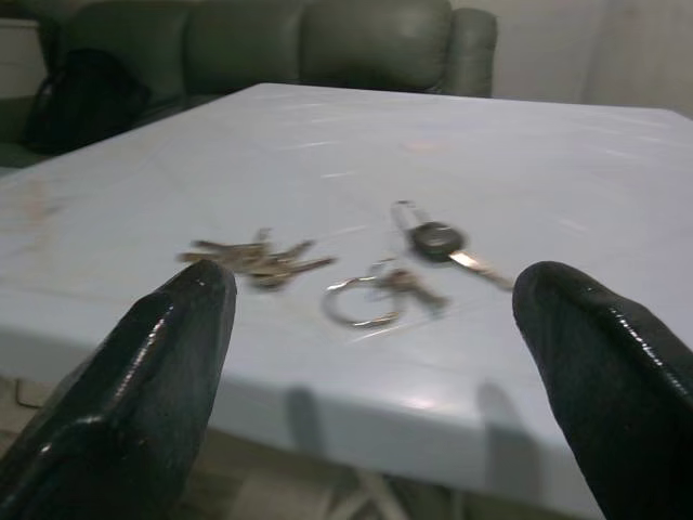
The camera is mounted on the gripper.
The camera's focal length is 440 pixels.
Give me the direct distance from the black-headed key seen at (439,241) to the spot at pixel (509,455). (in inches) Straight line: 5.6 inches.
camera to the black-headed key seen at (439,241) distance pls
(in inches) Depth: 11.1 inches.
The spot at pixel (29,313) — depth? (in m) It's 0.225 meters away.
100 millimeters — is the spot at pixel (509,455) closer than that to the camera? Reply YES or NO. NO
